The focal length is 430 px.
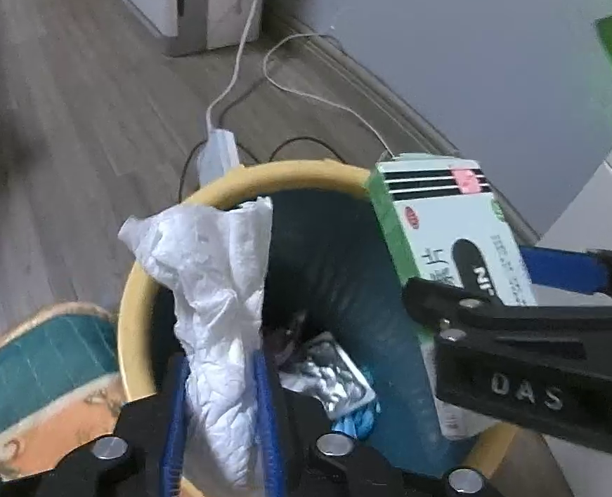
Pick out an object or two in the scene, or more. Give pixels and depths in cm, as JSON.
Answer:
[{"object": "woven teal-and-orange rug", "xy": [55, 356], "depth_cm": 21.3}, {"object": "crumpled tissue", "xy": [216, 300], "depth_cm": 10.5}, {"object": "shiny foil blister pack", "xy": [329, 377], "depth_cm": 40.5}]

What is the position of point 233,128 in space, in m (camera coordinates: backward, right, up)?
(-0.710, -0.118, 0.205)

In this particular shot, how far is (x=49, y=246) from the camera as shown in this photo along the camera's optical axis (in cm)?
50.7

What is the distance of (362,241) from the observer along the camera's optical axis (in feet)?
1.14

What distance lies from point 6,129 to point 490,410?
814mm

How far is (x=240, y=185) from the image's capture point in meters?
0.28

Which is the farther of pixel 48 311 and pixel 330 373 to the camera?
pixel 330 373

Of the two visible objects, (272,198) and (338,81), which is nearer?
(272,198)

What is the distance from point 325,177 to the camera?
308 millimetres

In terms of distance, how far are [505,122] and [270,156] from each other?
37.6 cm

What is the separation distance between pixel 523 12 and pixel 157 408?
0.62m

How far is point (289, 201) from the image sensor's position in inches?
12.31

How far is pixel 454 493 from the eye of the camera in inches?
2.65

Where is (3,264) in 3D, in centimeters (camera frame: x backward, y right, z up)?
(-47.5, -39.9, -2.0)

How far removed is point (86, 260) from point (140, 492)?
512 mm

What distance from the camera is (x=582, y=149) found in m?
0.49

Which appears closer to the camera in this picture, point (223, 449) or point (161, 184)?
point (223, 449)

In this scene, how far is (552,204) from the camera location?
56.5cm
